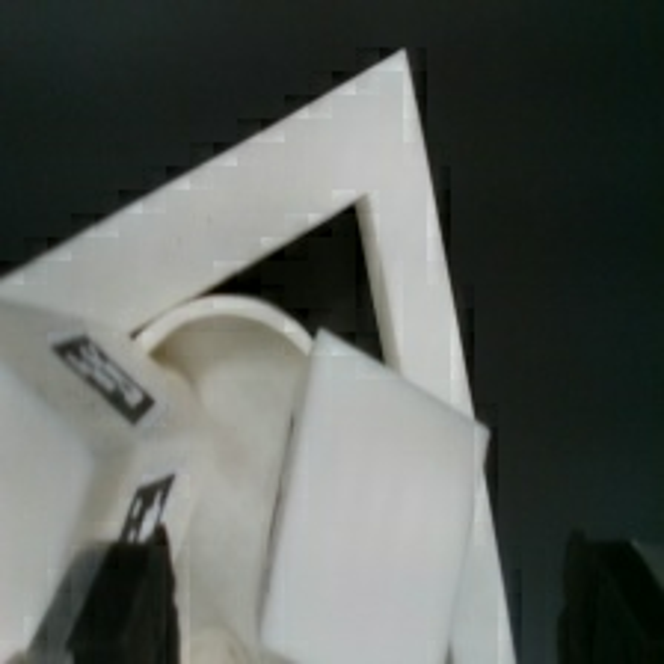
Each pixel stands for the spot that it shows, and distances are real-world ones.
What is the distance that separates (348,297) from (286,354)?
27mm

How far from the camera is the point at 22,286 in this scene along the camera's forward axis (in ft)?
0.46

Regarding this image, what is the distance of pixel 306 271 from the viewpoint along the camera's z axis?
17.6 cm

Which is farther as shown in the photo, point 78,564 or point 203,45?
point 203,45

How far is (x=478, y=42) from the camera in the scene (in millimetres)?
182

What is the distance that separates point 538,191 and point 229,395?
12.7cm

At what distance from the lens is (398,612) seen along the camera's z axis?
0.09m

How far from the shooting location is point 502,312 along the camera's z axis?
186mm

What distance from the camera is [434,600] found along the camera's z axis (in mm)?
91

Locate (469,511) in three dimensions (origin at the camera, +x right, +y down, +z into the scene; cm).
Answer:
(2.6, 2.0, 9.2)

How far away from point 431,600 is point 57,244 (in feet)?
0.48

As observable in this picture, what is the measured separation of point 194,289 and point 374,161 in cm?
6.1

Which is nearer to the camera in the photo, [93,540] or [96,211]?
[93,540]

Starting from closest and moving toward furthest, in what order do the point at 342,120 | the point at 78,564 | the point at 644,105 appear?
the point at 78,564 → the point at 342,120 → the point at 644,105

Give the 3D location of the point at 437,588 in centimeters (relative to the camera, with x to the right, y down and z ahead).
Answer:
(1.9, 2.8, 9.1)

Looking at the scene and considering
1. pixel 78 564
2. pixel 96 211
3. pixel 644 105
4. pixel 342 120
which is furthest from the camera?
pixel 644 105

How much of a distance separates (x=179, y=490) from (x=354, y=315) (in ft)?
0.24

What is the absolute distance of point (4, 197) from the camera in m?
0.17

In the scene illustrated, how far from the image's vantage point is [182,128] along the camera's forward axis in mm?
171

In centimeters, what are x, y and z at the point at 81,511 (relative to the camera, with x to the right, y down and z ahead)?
(-4.6, 1.9, 8.6)

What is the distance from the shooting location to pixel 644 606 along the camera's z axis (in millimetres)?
71

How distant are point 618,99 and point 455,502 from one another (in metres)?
0.15
